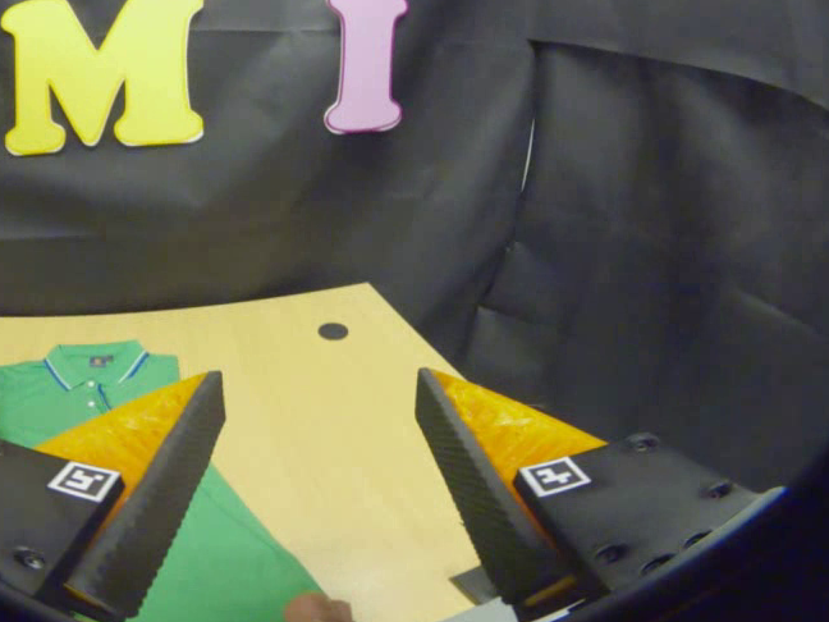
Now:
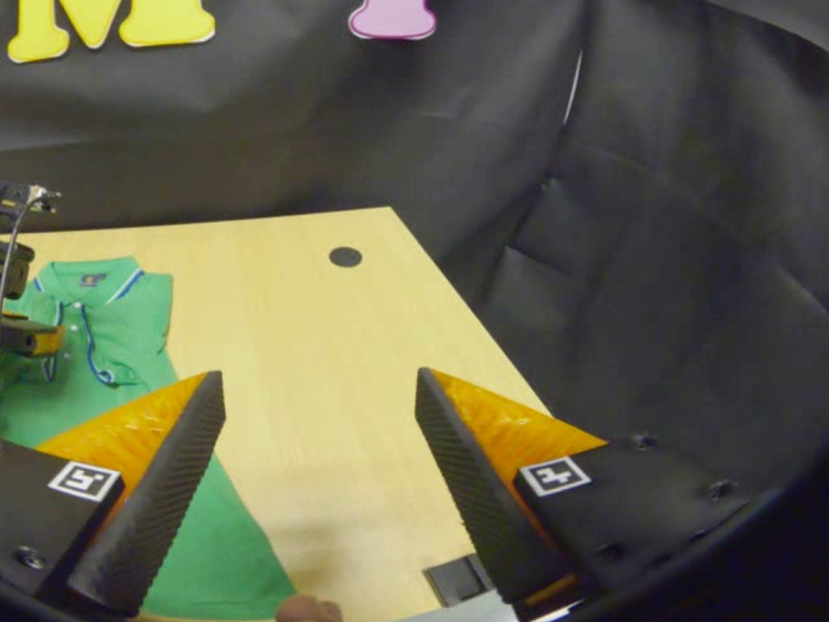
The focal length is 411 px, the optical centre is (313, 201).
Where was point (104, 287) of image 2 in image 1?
[113, 368]
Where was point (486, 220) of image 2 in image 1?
[457, 287]
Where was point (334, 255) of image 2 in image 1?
[322, 330]
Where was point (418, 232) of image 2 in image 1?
[397, 304]
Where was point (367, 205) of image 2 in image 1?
[347, 283]
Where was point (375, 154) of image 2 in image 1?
[352, 235]
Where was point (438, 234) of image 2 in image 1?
[414, 304]
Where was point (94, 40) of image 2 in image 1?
[90, 137]
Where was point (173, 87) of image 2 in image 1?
[166, 183]
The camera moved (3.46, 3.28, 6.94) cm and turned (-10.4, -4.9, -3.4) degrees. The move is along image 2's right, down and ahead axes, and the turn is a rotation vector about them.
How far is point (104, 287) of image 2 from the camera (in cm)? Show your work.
In image 1: (113, 368)
Lens distortion: too large to triangulate
Depth ≈ 54.4 cm
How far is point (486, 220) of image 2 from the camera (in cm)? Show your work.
In image 1: (457, 287)
Lens distortion: too large to triangulate
Depth ≈ 86.9 cm
